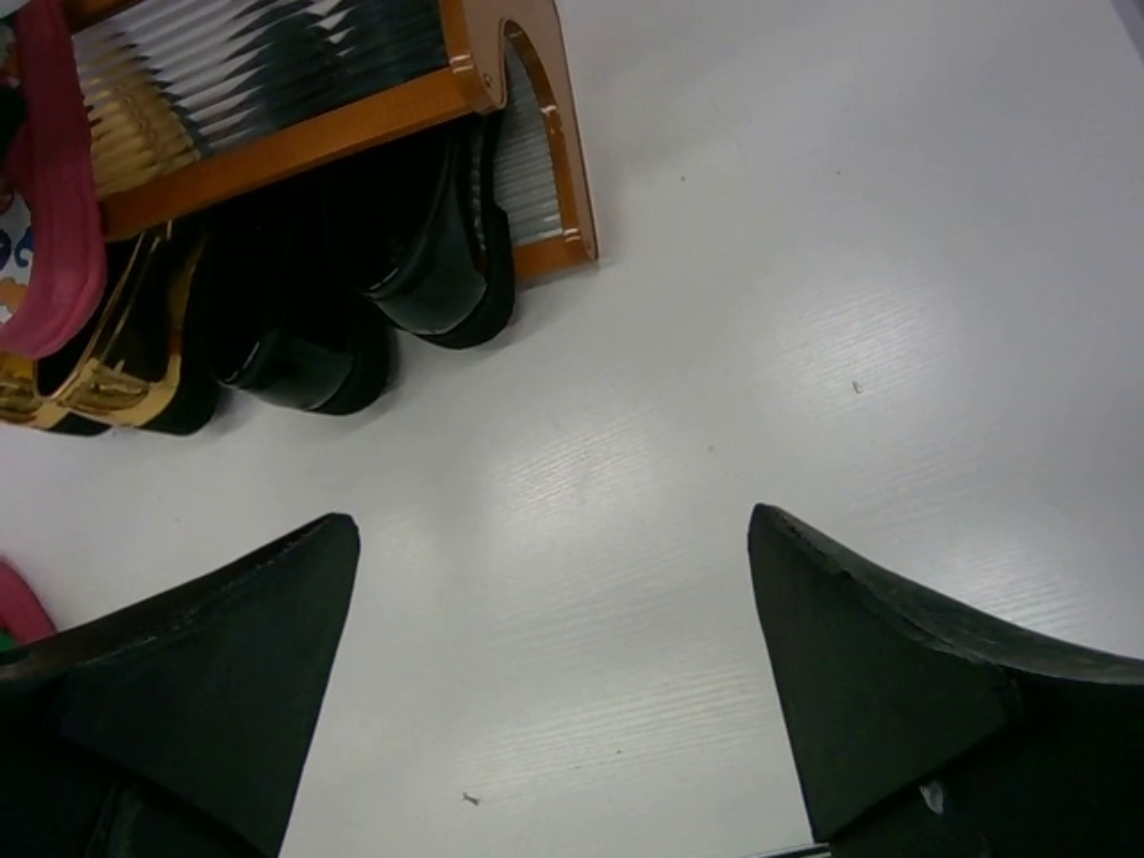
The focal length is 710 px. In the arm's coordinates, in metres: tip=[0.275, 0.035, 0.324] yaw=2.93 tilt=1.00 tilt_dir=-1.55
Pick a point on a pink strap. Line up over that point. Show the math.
Pink strap: pixel (49, 159)
Where the gripper would land: (733, 505)
Gap right in the image ≈ -0.316 m
Gap up in the image ≈ 0.182 m
Image right, in the arm's axes = (cos(yaw), sin(yaw)) = (cos(2.93), sin(2.93)) = (-0.978, 0.210)
Image up, in the arm's axes = (-sin(yaw), cos(yaw)) = (-0.210, -0.978)
Move = gap right * image right + gap up * image up = -0.316 * (-0.978, 0.210) + 0.182 * (-0.210, -0.978) = (0.271, -0.244) m
Goal = tip + move = (0.275, 0.035) + (0.271, -0.244) = (0.546, -0.209) m
Distance to move = sqrt(0.271^2 + (-0.244)^2) = 0.365 m
Lined up before moving (within 0.02 m)? 0.365 >= 0.02, so no
